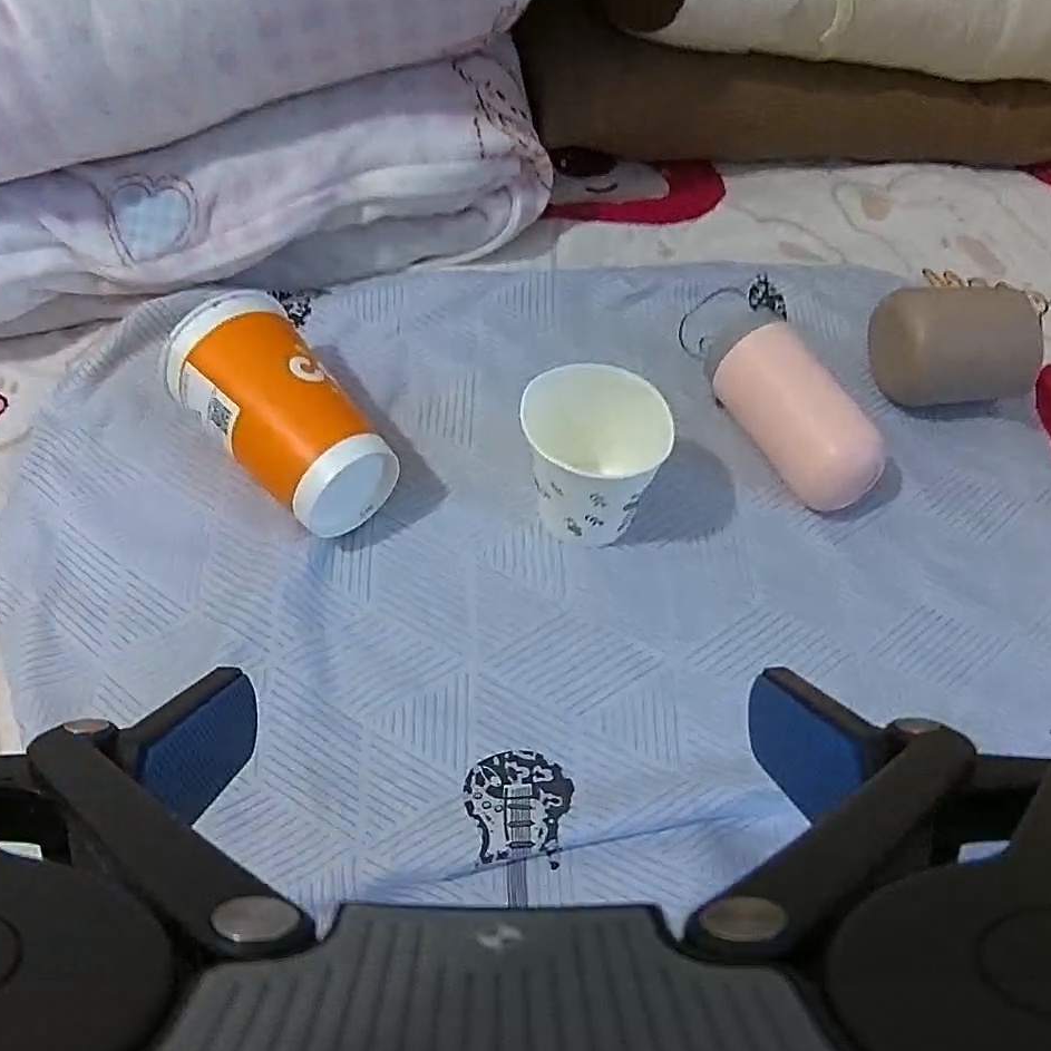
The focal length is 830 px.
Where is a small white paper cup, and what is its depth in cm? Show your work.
Position in the image: (595, 453)
Endpoints: (583, 363), (621, 532)
Apparent size = √((621 - 583)² + (532 - 363)²) = 173 px
Real size ≈ 8.9 cm
Depth = focal length × real size / apparent size = 830 × 8.9 / 173 = 42.7 cm
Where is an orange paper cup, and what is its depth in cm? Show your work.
Position in the image: (278, 410)
Endpoints: (234, 459), (325, 371)
Apparent size = √((325 - 234)² + (459 - 371)²) = 127 px
Real size ≈ 6.8 cm
Depth = focal length × real size / apparent size = 830 × 6.8 / 127 = 44.4 cm
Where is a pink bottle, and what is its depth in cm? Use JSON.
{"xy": [800, 416], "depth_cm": 43.2}
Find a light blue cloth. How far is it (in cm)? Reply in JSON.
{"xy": [595, 667], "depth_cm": 40.4}
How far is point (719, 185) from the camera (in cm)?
66.6
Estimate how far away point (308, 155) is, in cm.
50.3
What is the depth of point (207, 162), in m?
0.51
